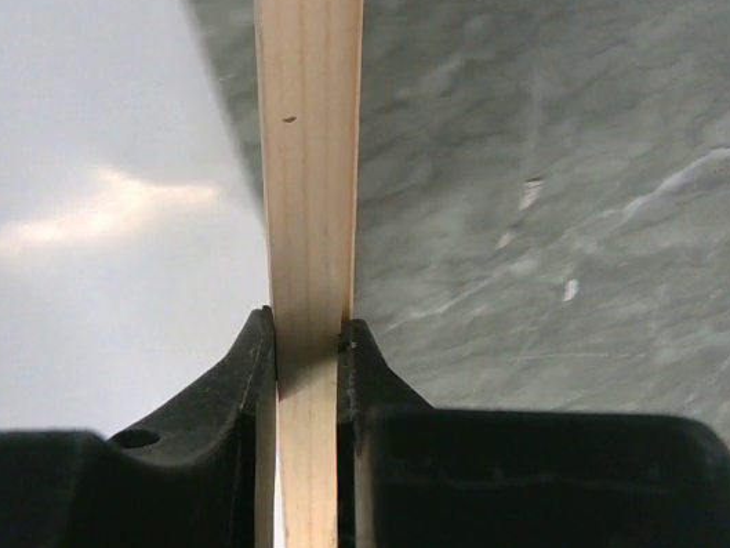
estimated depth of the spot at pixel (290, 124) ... 10.8 cm
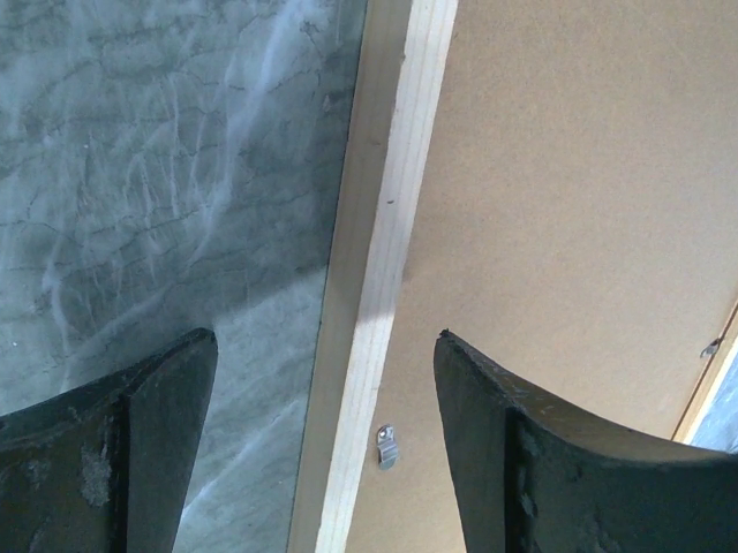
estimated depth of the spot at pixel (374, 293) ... 16.0 cm
